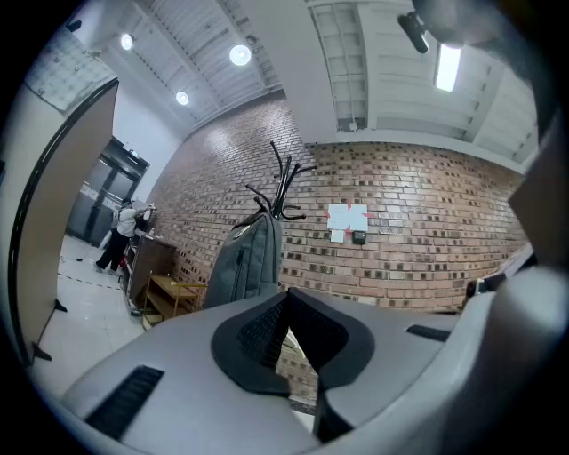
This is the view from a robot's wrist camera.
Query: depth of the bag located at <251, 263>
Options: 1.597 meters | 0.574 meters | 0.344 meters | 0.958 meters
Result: 0.344 meters
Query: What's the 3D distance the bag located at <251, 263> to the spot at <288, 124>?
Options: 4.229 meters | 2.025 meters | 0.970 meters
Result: 2.025 meters
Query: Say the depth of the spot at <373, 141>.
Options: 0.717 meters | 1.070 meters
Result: 1.070 meters
